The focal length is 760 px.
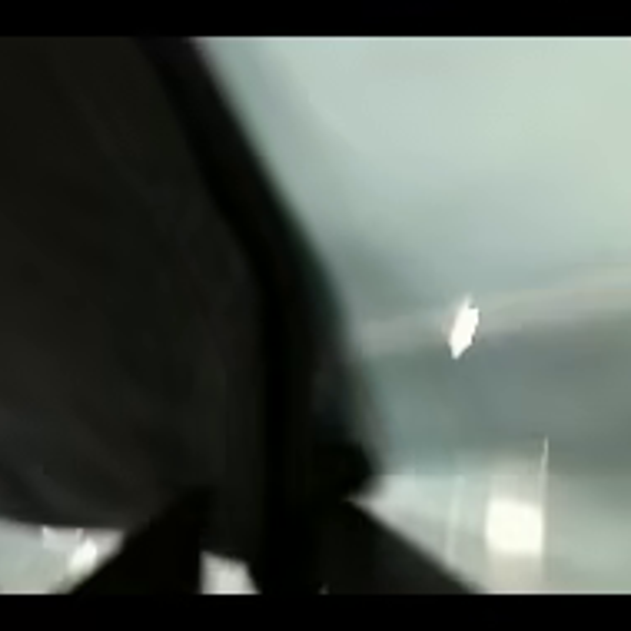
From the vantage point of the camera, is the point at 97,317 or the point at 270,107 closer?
the point at 270,107

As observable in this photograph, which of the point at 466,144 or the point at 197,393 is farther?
the point at 197,393

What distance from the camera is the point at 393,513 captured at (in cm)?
19.2

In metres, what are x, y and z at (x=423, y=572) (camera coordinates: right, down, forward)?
(0.020, 0.047, 0.138)

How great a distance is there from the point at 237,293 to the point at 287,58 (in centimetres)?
5.6

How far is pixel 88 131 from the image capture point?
0.154m

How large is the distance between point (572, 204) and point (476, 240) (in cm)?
1.7

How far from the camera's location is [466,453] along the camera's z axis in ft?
0.545

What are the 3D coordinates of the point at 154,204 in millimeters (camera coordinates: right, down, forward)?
(-34, -23, 159)

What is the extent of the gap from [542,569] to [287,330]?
0.083 meters

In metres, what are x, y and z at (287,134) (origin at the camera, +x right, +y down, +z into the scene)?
(-0.005, -0.031, 0.134)

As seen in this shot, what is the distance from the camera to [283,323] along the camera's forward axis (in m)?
0.165

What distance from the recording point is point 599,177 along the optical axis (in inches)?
4.59

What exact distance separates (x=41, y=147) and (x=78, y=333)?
0.173ft

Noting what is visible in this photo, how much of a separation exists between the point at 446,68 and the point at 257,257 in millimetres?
57

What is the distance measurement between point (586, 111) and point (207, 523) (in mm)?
114

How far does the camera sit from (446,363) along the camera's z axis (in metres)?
0.152

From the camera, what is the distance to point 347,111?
0.412 feet

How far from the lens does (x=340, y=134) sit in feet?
0.421

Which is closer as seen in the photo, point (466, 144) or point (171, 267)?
point (466, 144)

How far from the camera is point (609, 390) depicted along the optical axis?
0.459ft
